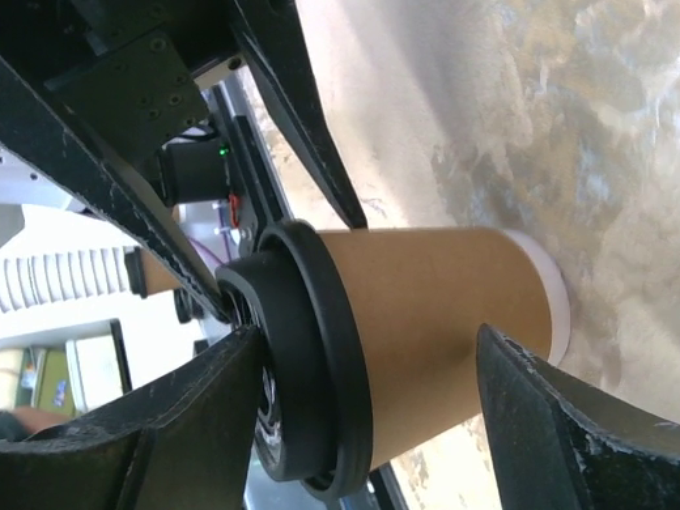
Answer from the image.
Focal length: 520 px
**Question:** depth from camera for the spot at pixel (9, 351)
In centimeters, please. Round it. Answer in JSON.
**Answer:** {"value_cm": 255}

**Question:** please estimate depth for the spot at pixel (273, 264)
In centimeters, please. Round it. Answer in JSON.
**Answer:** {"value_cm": 15}

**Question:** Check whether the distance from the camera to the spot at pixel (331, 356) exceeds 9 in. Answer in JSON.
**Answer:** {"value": false}

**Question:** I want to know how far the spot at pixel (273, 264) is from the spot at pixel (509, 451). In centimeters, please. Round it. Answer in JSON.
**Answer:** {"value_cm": 8}

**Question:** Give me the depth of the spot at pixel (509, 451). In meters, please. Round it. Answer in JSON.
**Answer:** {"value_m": 0.11}

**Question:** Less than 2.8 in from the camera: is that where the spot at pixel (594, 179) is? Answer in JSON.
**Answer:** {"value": false}

